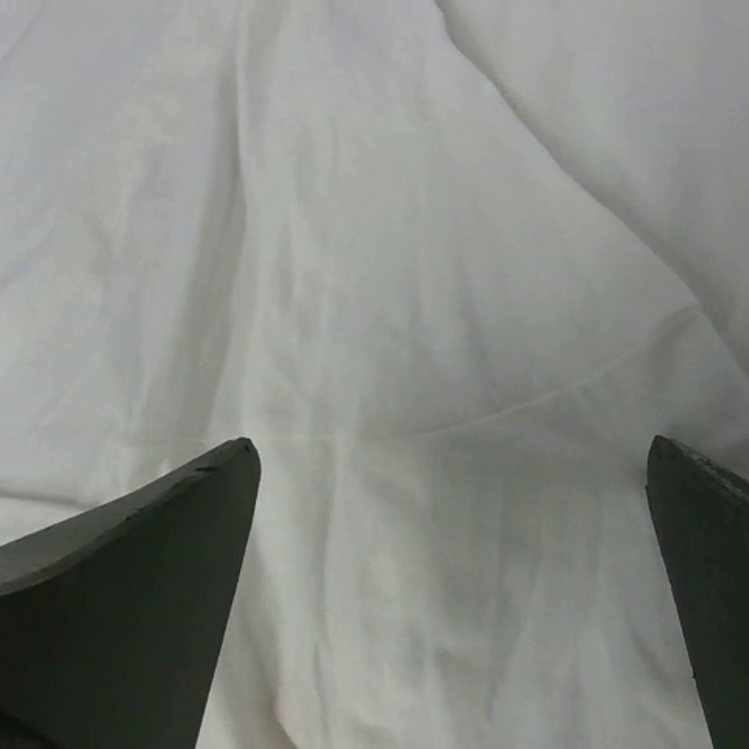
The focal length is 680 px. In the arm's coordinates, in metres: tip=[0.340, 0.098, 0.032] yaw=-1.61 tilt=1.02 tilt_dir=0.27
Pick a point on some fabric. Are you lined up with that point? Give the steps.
Fabric: at (450, 242)
Spot straight below the gripper: (498, 449)
Offset right in the image ≈ -0.014 m
Offset up in the image ≈ 0.055 m
Image right, in the arm's axes = (cos(yaw), sin(yaw)) = (cos(-1.61), sin(-1.61)) = (-0.039, -0.999)
Image up, in the arm's axes = (-sin(yaw), cos(yaw)) = (0.999, -0.039)
Move = offset right × image right + offset up × image up = -0.014 × (-0.039, -0.999) + 0.055 × (0.999, -0.039) = (0.055, 0.012) m
Goal = tip + move = (0.340, 0.098) + (0.055, 0.012) = (0.395, 0.110) m
Distance to move = √(0.055² + 0.012²) = 0.056 m
Lined up (within 0.02 m)? 0.056 ≥ 0.02, so no
